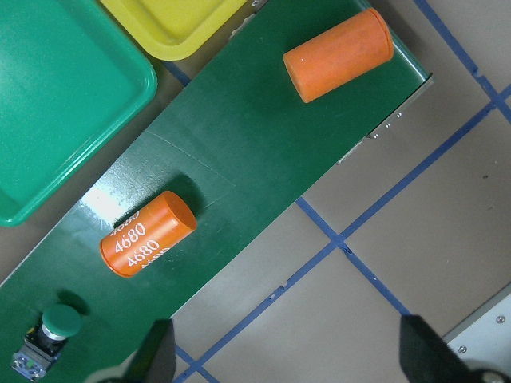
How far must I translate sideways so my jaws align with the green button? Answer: 21.4 centimetres left.
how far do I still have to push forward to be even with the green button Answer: 21.0 centimetres.
